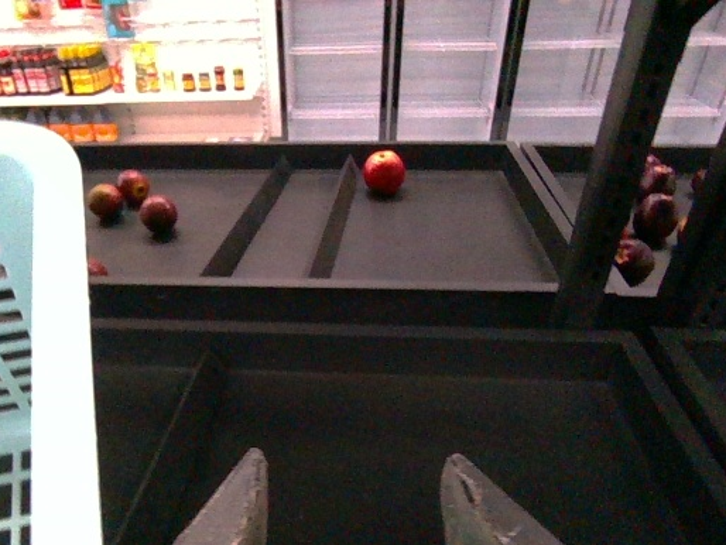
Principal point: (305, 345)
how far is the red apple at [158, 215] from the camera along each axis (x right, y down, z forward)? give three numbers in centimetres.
(-29.7, -26.4, 113.6)
